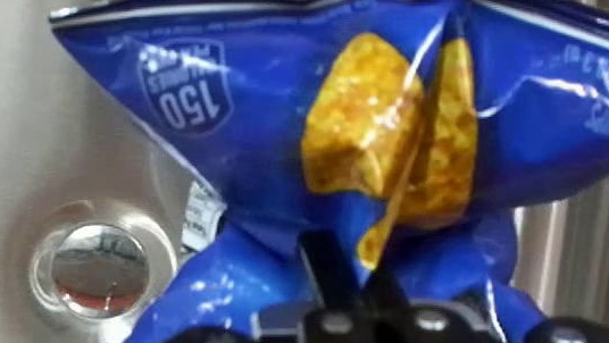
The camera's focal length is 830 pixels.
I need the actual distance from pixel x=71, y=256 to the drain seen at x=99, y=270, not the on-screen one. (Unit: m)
About 0.014m.
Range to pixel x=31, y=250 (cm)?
About 33.8cm.
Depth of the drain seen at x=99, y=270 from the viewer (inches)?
About 13.5in.
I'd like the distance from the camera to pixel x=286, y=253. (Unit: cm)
About 16.2cm.
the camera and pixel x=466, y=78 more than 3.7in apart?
Yes.
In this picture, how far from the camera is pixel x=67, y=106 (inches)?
About 13.0in.
